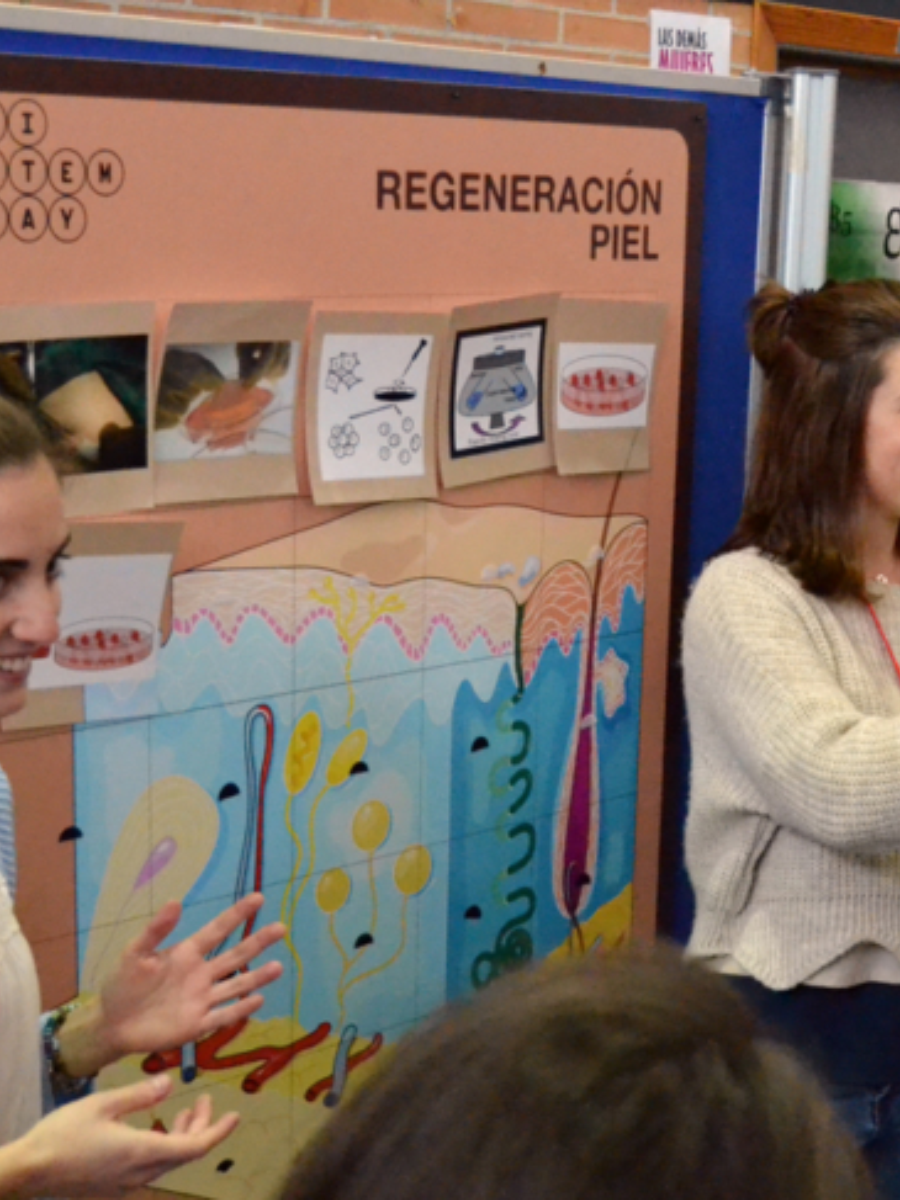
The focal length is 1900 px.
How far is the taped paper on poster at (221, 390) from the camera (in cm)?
245.1
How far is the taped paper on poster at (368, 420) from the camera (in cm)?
261.9
